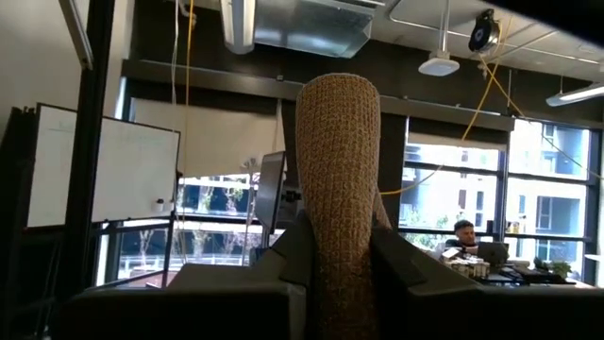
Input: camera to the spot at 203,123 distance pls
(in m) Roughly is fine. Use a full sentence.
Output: The z-distance from the camera to the spot at 203,123 is 3.3 meters.
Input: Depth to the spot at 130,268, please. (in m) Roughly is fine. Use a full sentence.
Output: Judging by eye, the spot at 130,268 is 3.1 meters from the camera.
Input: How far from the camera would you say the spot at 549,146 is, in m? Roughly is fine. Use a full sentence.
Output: Looking through the camera, the spot at 549,146 is about 4.1 meters away.
